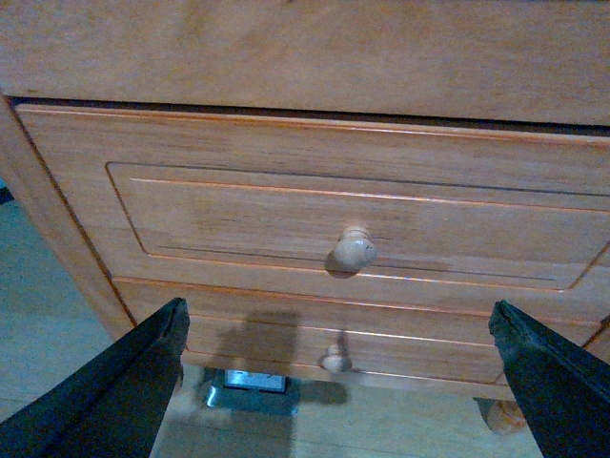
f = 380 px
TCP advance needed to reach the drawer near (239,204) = 12 cm.
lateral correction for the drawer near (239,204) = 5 cm left.
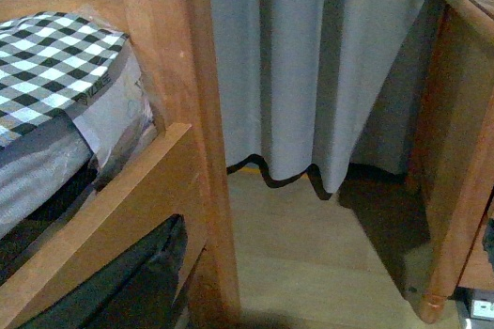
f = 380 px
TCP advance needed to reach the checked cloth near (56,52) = 22 cm.
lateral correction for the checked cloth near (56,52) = 20 cm left.
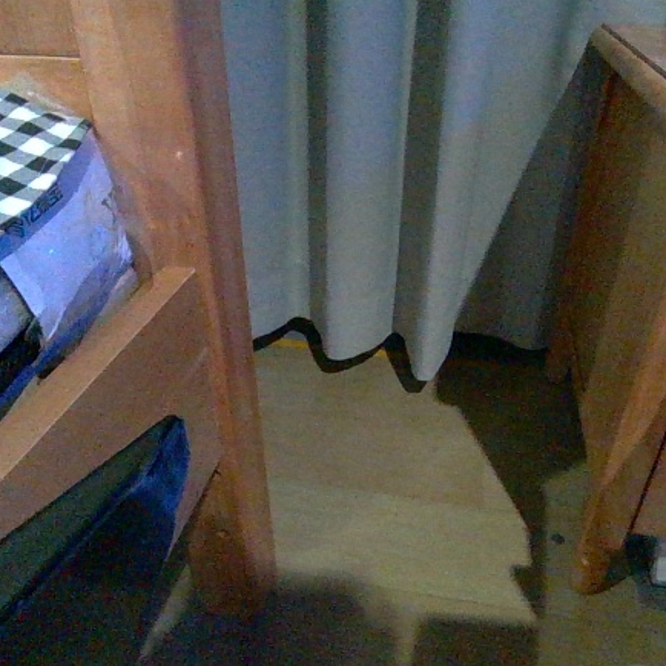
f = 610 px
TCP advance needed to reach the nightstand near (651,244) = 35 cm.
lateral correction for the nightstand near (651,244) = 20 cm right.
